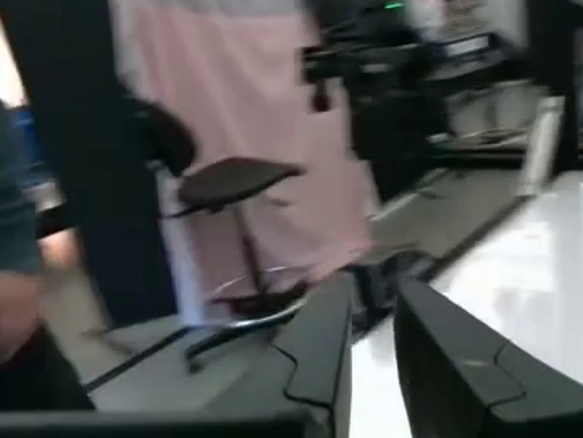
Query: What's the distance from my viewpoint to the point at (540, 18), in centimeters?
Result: 64.0 cm
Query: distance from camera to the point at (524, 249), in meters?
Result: 0.509 m
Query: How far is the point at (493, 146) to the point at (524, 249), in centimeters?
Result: 30.2 cm
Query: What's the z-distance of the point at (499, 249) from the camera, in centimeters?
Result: 52.0 cm
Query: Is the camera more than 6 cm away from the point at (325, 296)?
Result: yes
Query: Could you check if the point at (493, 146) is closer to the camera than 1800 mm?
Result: yes
